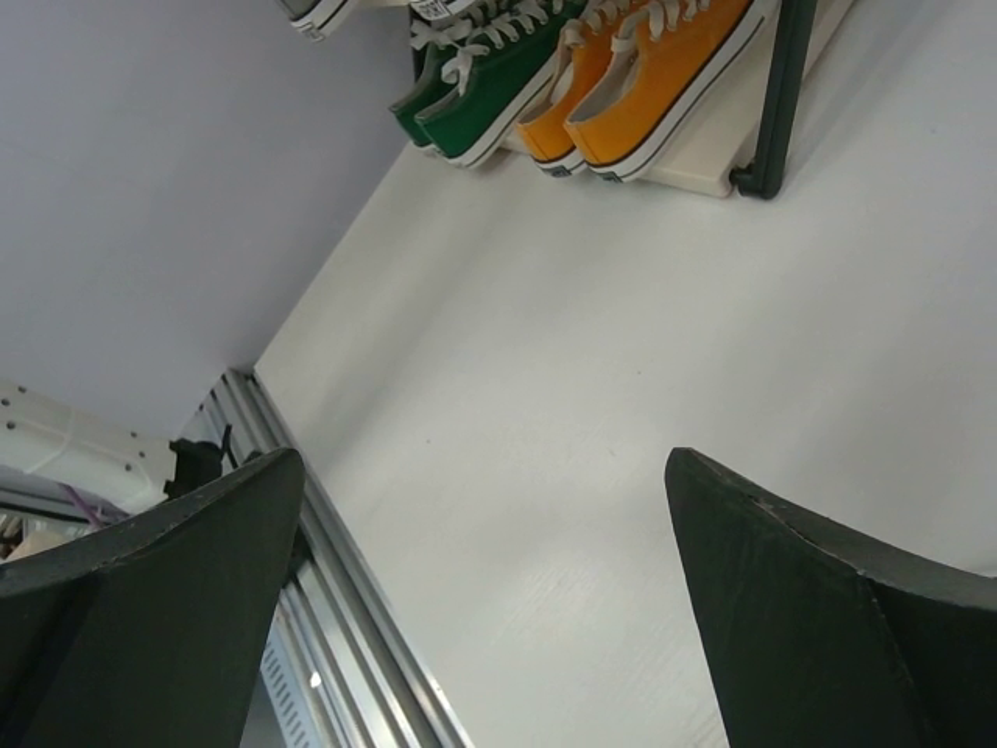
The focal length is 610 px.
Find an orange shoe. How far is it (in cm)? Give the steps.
Location: (676, 45)
Edge pixels: (618, 31), (702, 99)
Span in the image = √((702 − 618)² + (99 − 31)²) = 108 px
Real span ≈ 8.8 cm
Depth = focal length × real span ÷ span in the image = 610 × 8.8 ÷ 108 = 49.7 cm
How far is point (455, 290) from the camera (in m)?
0.665
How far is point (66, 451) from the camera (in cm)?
51.8
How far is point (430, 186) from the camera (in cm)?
77.3
